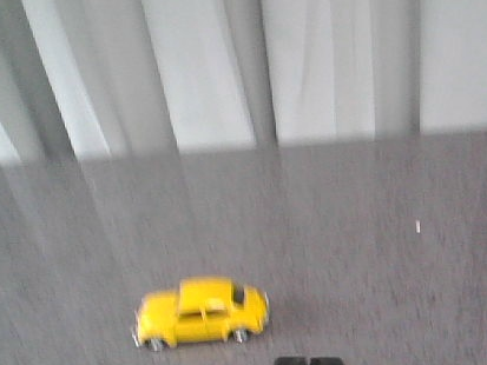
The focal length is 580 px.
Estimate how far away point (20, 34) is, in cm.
69.4
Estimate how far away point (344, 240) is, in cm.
57.2
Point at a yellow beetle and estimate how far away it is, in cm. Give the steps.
Location: (210, 307)
Edges: (136, 319), (268, 304)
Apparent size = √((268 - 136)² + (319 - 304)²) = 133 px
Real size ≈ 10.8 cm
Distance = focal length × real size / apparent size = 580 × 10.8 / 133 = 47.1 cm
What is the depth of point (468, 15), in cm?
64.3
